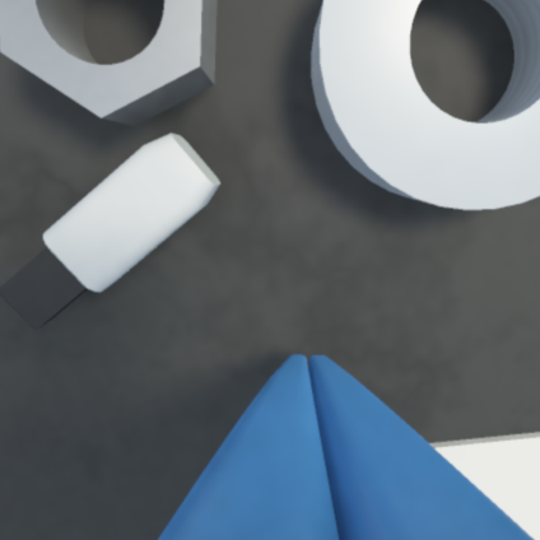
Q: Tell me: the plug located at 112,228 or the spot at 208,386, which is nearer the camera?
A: The plug located at 112,228.
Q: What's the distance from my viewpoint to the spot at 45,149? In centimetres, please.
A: Around 10.3 centimetres.
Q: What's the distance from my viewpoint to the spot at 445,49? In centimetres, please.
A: Around 9.6 centimetres.
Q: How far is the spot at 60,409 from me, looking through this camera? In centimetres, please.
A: Around 12.1 centimetres.
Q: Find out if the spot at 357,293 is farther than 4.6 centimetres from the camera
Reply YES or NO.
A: YES.
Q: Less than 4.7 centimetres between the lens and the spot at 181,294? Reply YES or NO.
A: NO.
